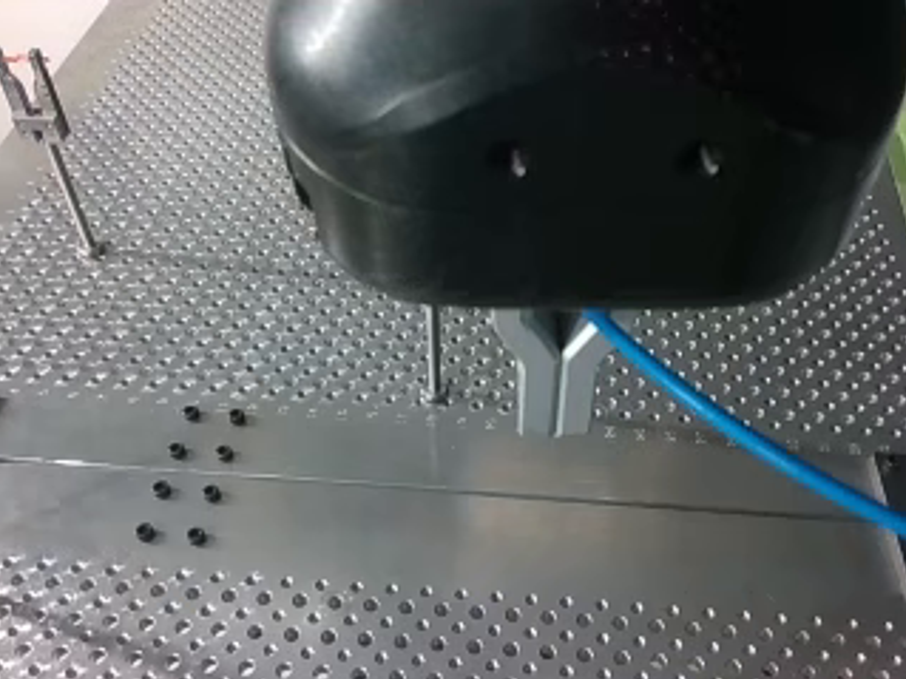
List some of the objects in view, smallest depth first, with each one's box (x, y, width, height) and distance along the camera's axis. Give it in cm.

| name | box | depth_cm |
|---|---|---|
| metal post | [423, 304, 23, 99] | 58.8 |
| metal post | [45, 142, 57, 117] | 66.9 |

